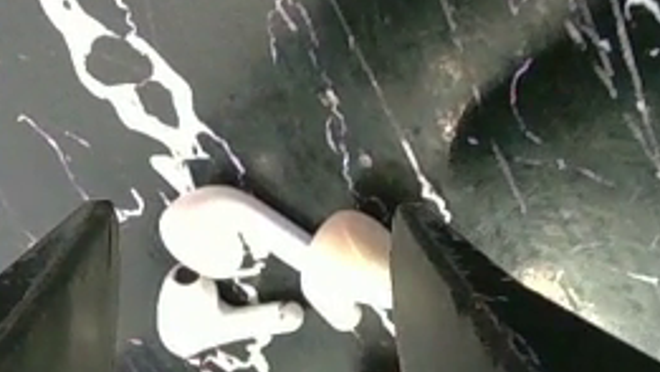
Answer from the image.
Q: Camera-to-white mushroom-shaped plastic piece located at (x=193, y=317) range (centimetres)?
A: Maybe 20.1 centimeters.
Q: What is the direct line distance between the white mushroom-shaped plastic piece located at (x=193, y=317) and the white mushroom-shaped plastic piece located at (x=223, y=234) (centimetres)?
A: Close to 2.7 centimeters.
